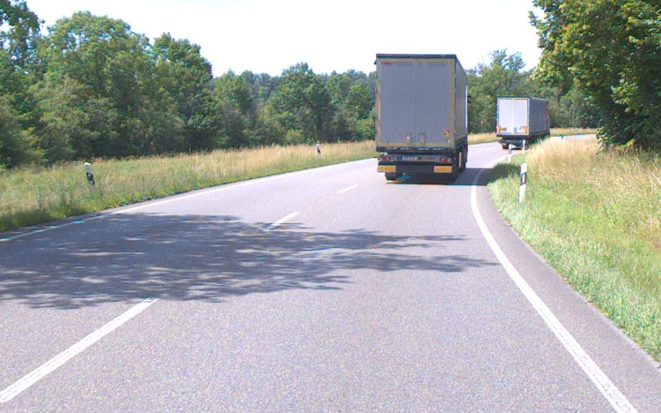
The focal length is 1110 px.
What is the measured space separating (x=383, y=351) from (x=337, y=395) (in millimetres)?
1372

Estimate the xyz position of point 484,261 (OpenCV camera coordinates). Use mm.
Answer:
(1933, 664, 13812)

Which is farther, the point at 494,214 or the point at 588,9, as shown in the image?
the point at 588,9

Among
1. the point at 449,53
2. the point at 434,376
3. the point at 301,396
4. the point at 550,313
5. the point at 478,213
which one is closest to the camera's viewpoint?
the point at 301,396

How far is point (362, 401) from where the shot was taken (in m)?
6.59

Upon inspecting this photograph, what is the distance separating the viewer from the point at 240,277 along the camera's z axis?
486 inches

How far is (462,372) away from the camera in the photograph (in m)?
7.28

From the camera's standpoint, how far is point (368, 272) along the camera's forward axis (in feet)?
41.6

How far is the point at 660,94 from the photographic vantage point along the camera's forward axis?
99.6 ft

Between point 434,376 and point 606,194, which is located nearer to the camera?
point 434,376

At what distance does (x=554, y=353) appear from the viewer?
26.2 ft

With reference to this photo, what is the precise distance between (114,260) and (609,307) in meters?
6.46

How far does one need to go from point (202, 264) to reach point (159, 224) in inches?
231

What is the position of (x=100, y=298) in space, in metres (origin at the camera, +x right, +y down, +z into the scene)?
(-2.19, 0.84, 10.78)

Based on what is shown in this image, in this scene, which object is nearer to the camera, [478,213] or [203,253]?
[203,253]

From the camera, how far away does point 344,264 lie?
13524mm

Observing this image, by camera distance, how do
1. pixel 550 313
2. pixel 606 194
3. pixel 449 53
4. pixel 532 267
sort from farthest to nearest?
pixel 449 53
pixel 606 194
pixel 532 267
pixel 550 313

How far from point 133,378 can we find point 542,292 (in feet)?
17.3

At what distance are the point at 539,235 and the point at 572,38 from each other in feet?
54.5

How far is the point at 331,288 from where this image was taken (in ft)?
37.4

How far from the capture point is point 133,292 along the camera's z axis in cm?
1110

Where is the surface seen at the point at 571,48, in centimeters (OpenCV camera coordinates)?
(686, -426, 3097)

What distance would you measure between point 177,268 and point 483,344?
549 cm
